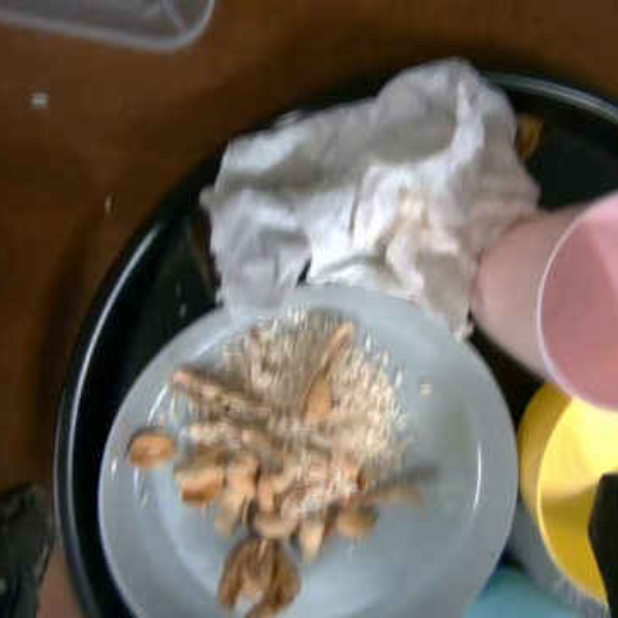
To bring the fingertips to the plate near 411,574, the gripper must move 43 mm right, 167 mm down and 119 mm forward.
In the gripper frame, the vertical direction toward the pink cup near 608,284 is down.
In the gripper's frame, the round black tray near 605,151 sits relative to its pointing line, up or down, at 23 mm up.
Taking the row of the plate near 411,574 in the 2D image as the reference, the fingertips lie above it.
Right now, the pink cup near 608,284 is 199 mm from the gripper tips.
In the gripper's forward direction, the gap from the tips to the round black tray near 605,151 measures 204 mm.
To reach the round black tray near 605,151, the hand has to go right.
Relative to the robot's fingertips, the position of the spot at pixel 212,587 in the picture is lower.
